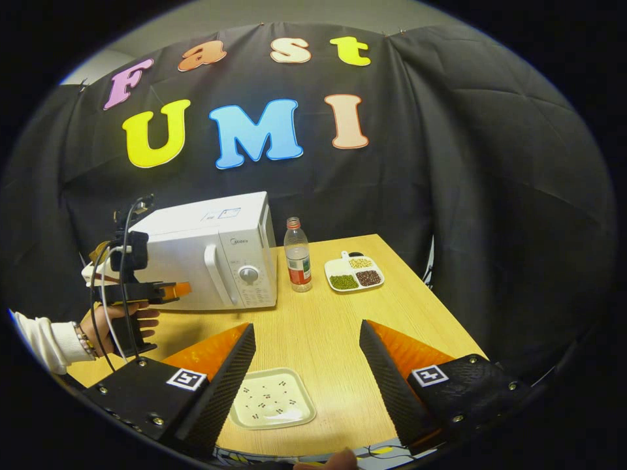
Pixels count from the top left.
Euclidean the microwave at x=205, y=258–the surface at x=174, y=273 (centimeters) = 11.7
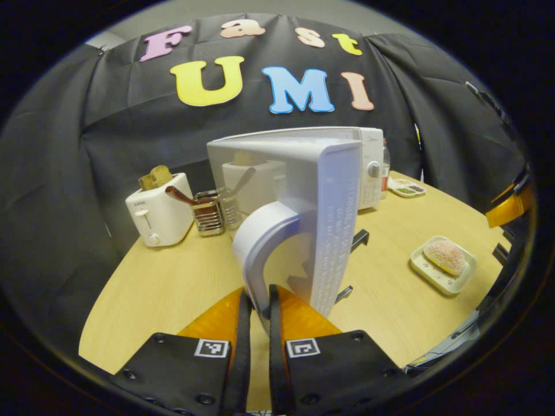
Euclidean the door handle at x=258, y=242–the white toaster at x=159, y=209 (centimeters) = 38.6
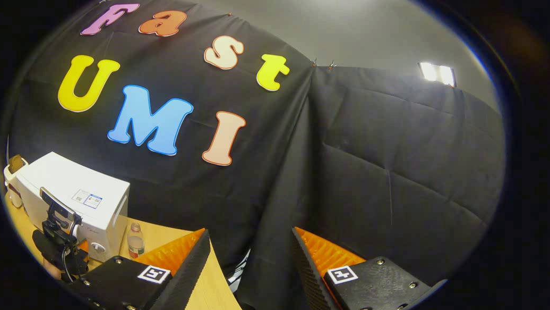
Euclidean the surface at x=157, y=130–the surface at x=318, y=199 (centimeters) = 75.7
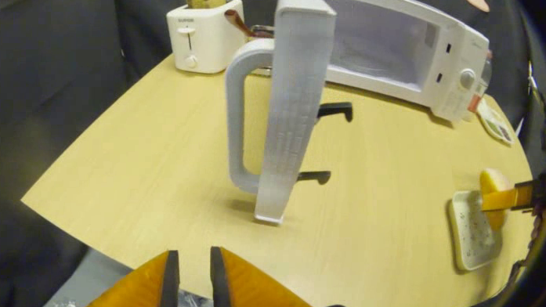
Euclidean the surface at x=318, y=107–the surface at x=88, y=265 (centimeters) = 128.7
